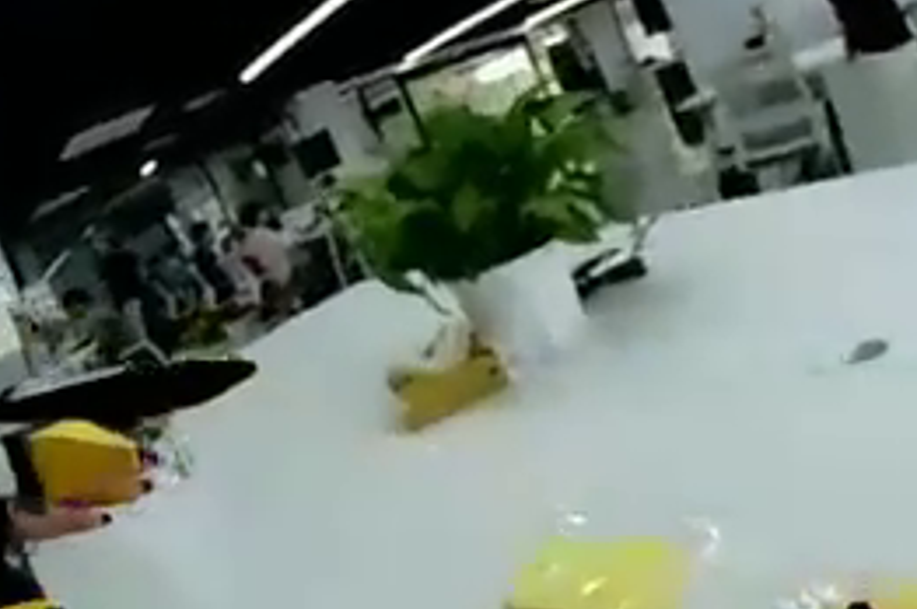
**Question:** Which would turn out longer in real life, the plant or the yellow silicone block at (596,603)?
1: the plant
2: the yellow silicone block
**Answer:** 1

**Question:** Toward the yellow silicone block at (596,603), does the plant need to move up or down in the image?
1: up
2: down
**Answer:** 2

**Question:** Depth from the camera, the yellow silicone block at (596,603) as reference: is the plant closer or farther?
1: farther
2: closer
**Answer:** 1

